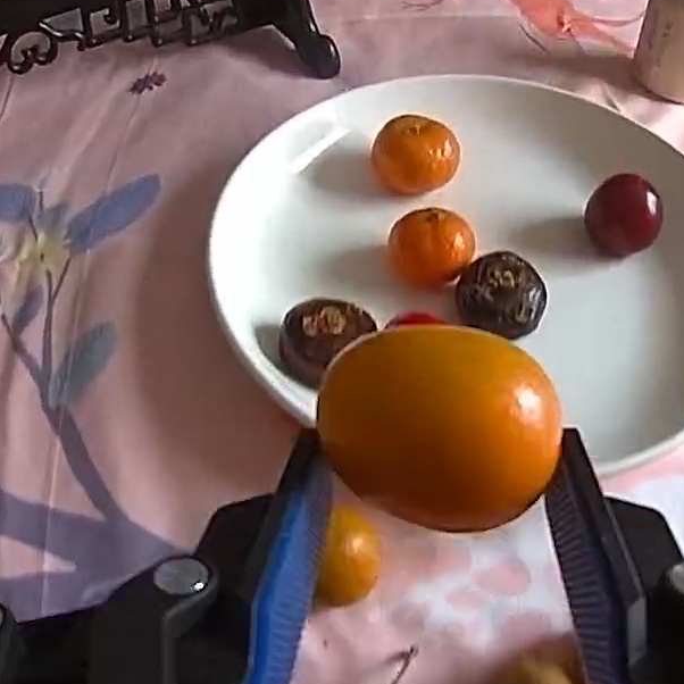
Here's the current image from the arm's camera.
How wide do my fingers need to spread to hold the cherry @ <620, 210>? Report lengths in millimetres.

39 millimeters

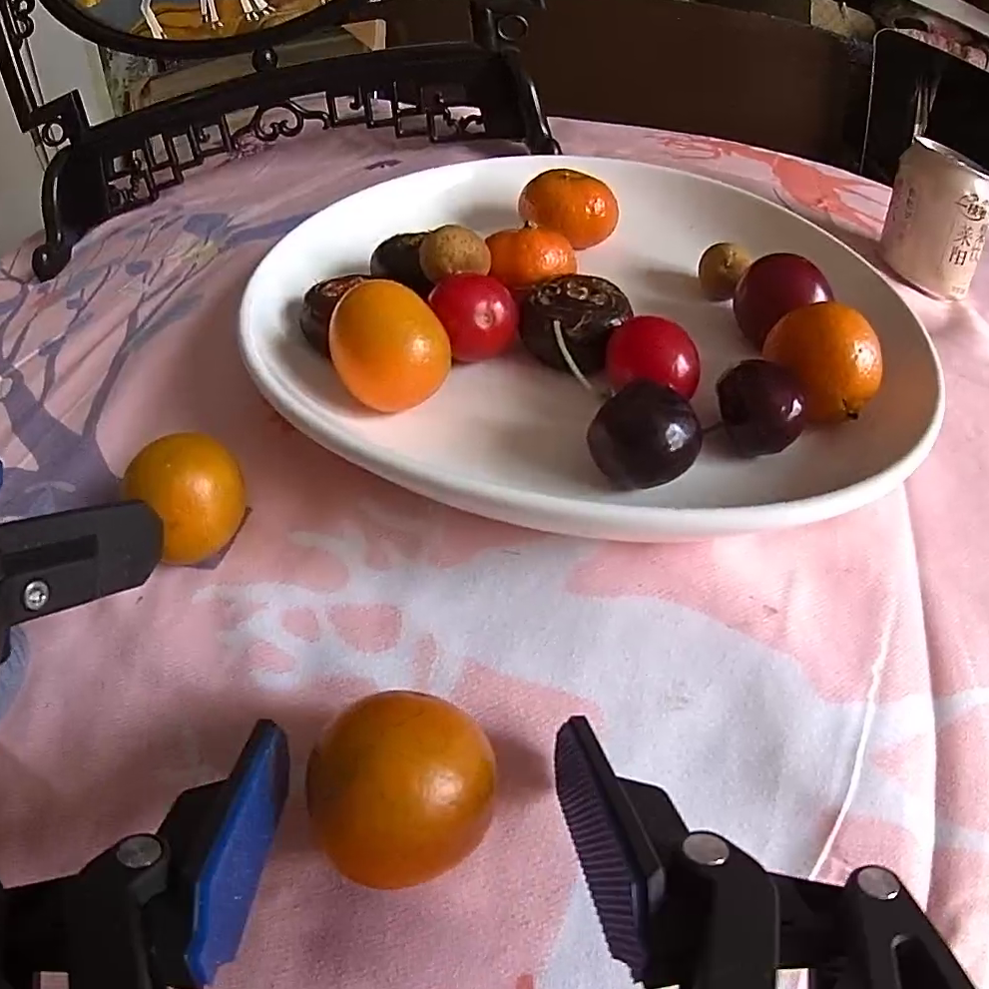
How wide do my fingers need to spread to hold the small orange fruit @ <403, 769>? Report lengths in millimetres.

34 millimeters

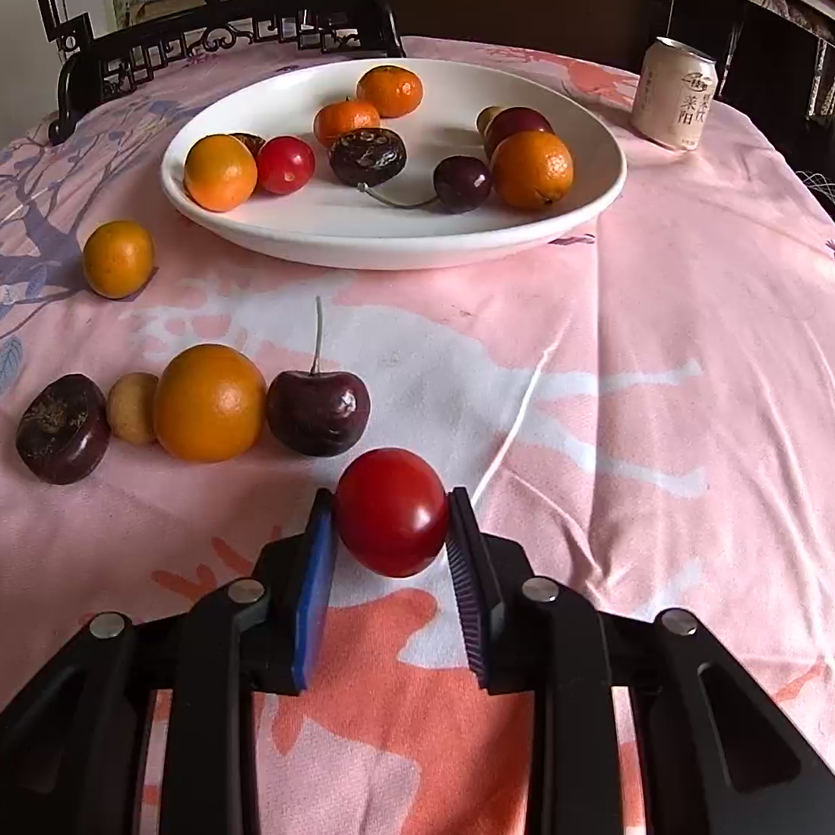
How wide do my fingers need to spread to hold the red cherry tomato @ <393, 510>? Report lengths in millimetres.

27 millimeters

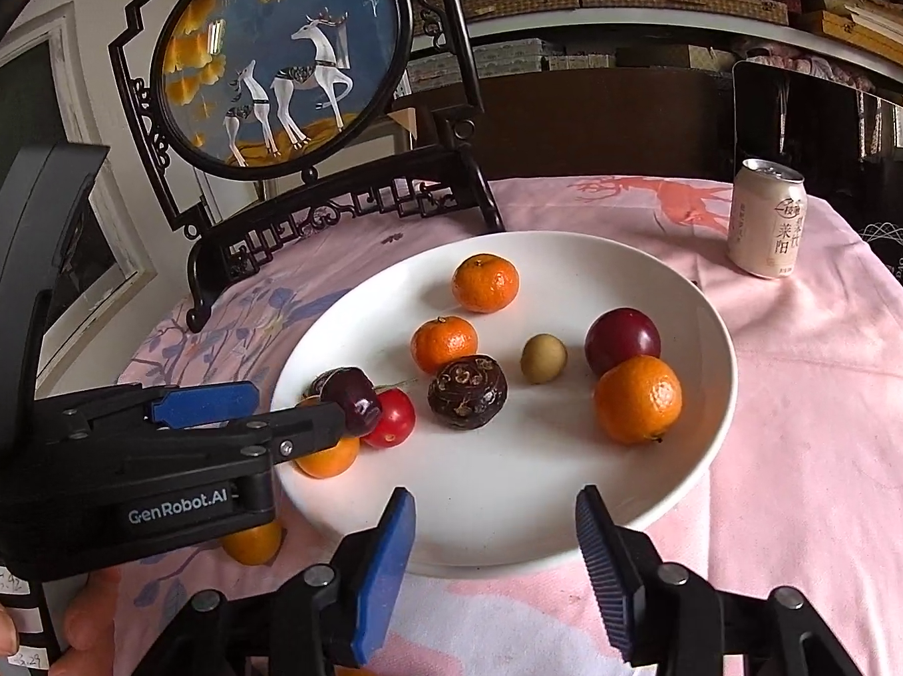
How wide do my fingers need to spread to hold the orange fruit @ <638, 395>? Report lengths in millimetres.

39 millimeters

